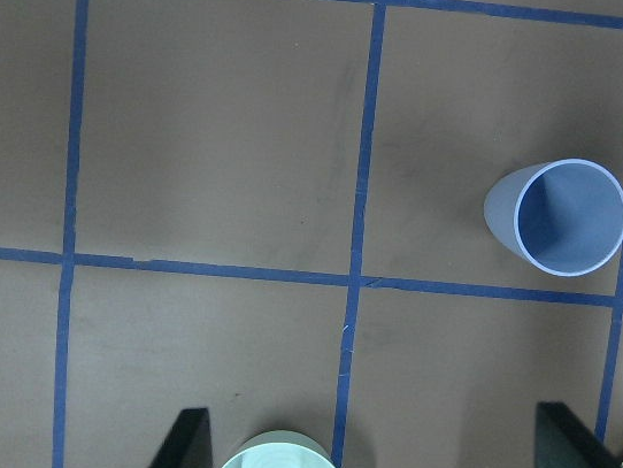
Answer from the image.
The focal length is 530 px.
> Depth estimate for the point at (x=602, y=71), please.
43.9 centimetres.
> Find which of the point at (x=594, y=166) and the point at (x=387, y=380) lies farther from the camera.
The point at (x=387, y=380).
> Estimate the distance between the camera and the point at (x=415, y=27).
43.5 centimetres.
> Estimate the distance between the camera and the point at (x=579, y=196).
39.5 centimetres.
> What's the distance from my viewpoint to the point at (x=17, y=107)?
44.6 centimetres.
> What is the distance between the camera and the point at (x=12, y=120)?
44.7 centimetres.
